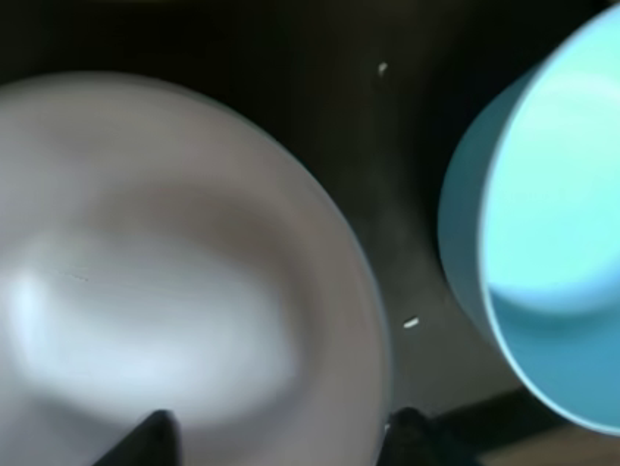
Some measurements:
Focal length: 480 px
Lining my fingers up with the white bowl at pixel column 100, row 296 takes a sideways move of 6.0 cm left.
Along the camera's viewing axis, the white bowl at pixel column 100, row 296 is 16.0 cm out.
